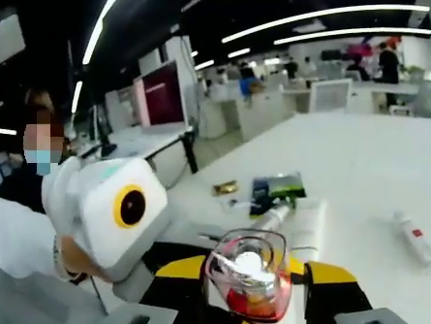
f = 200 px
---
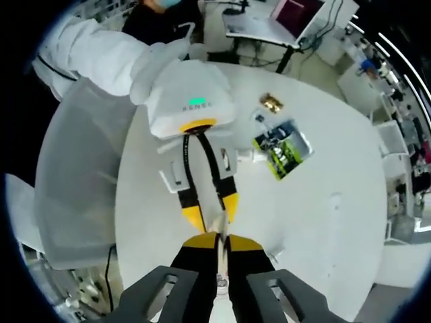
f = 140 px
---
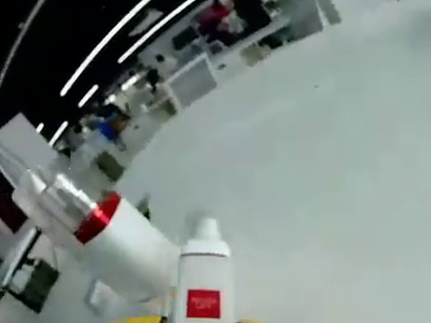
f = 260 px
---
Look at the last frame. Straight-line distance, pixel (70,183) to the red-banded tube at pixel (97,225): 4 centimeters.
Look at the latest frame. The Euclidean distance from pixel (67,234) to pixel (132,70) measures 437 centimeters.
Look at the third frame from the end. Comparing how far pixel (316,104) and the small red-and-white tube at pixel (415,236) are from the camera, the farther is pixel (316,104).
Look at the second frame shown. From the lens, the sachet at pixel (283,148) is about 33 centimeters away.
